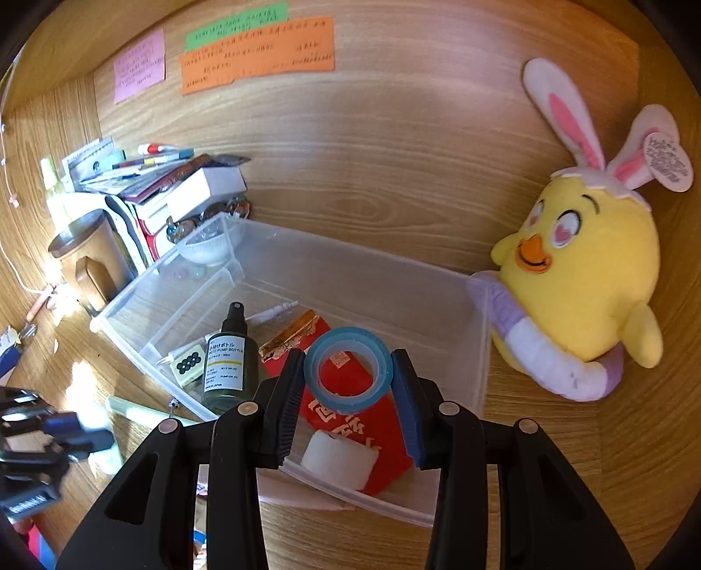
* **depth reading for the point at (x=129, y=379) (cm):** 18.9
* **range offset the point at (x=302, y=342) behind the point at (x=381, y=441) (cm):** 3.1
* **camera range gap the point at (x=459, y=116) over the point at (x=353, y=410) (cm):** 9.3
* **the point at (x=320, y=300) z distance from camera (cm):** 26.3
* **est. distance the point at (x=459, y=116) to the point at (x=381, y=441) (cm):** 27.4
